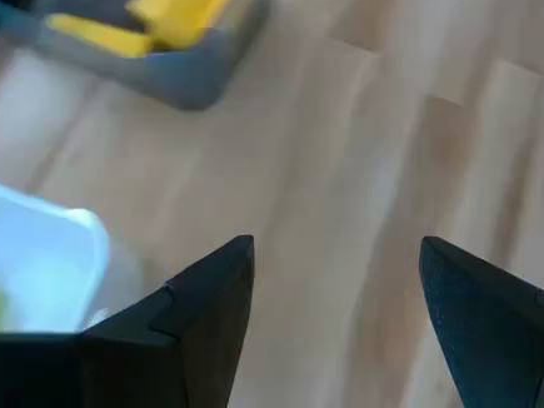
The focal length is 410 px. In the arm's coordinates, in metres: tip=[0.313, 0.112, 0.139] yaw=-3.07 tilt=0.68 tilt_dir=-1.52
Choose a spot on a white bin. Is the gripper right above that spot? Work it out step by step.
White bin: at (10, 244)
Going straight down, the gripper lands at: (321, 295)
Error right in the picture: about -0.194 m
Error up in the picture: about 0.031 m
Picture right, in the arm's axes = (cos(yaw), sin(yaw)) = (cos(-3.07), sin(-3.07)) = (-0.997, -0.072)
Picture up, in the arm's axes = (-sin(yaw), cos(yaw)) = (0.072, -0.997)
Move = error right * picture right + error up * picture up = -0.194 * (-0.997, -0.072) + 0.031 * (0.072, -0.997) = (0.196, -0.017) m
New position = tip + move = (0.313, 0.112) + (0.196, -0.017) = (0.509, 0.095) m
Length of the move = sqrt(0.196^2 + (-0.017)^2) = 0.197 m
Lined up (within 0.02 m)? 0.197 >= 0.02, so no
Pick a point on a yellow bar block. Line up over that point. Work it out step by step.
Yellow bar block: at (130, 44)
Going straight down, the gripper lands at: (321, 295)
Error right in the picture: about -0.129 m
Error up in the picture: about 0.166 m
Picture right, in the arm's axes = (cos(yaw), sin(yaw)) = (cos(-3.07), sin(-3.07)) = (-0.997, -0.072)
Picture up, in the arm's axes = (-sin(yaw), cos(yaw)) = (0.072, -0.997)
Move = error right * picture right + error up * picture up = -0.129 * (-0.997, -0.072) + 0.166 * (0.072, -0.997) = (0.141, -0.156) m
New position = tip + move = (0.313, 0.112) + (0.141, -0.156) = (0.454, -0.044) m
Length of the move = sqrt(0.141^2 + (-0.156)^2) = 0.210 m
Lined up before moving (within 0.02 m)? 0.210 >= 0.02, so no
